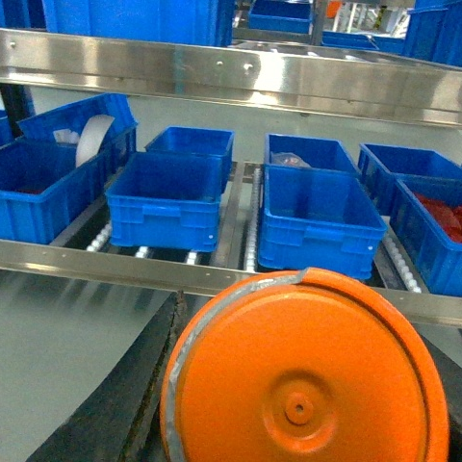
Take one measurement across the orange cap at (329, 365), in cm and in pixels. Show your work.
True size ~ 4.5 cm
Endpoints: (166, 365), (435, 365)
Apparent size = 435 - 166 = 269 px
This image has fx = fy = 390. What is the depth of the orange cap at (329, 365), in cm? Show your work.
Depth = focal length * true size / apparent size = 390 * 4.5 / 269 = 6.5 cm
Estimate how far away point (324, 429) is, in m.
0.063
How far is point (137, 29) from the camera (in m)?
0.720
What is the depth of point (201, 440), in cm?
6.4
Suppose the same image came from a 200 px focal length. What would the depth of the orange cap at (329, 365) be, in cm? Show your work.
Depth = focal length * true size / apparent size = 200 * 4.5 / 269 = 3.3 cm
